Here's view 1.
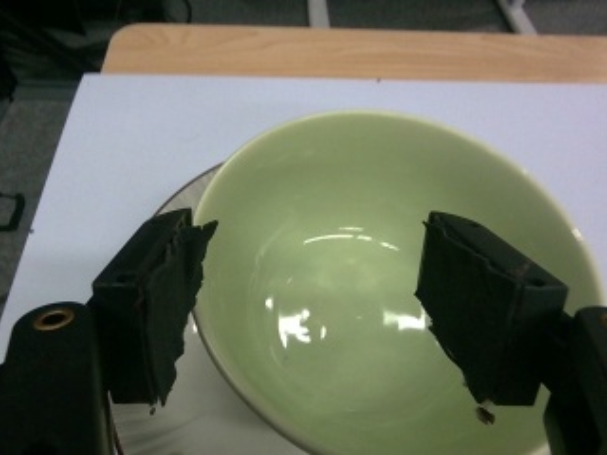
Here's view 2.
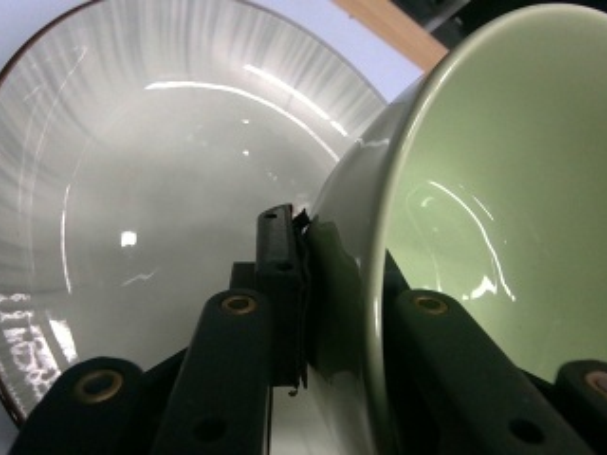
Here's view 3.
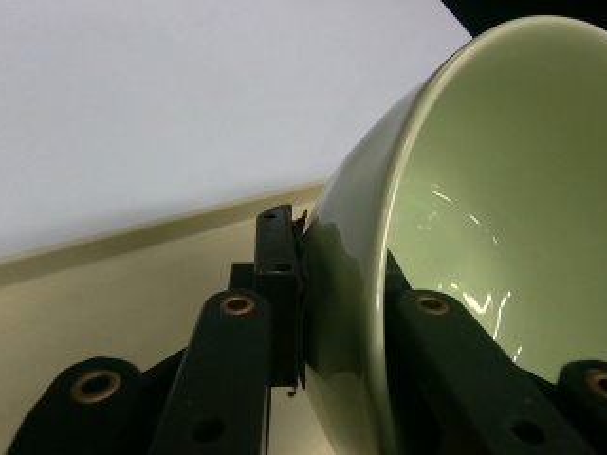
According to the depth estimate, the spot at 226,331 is 6.6 centimetres from the camera.
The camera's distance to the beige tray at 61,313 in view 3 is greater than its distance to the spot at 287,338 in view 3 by 7.5 centimetres.
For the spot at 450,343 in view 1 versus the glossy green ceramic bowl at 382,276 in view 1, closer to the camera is the spot at 450,343 in view 1.
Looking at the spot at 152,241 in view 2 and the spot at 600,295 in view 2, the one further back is the spot at 600,295 in view 2.
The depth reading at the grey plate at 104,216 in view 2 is 11.9 centimetres.
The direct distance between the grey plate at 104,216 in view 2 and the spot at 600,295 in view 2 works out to 18.9 centimetres.
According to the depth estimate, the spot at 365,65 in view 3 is 37.8 centimetres from the camera.
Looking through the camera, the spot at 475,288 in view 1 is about 8.3 centimetres away.
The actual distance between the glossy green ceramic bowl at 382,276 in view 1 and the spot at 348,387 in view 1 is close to 4.9 centimetres.
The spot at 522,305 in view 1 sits 7.2 centimetres from the camera.
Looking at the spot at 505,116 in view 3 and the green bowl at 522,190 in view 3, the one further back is the green bowl at 522,190 in view 3.
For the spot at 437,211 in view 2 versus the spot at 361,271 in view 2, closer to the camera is the spot at 361,271 in view 2.
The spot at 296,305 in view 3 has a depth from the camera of 8.4 centimetres.
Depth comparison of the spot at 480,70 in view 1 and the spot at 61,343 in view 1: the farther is the spot at 480,70 in view 1.
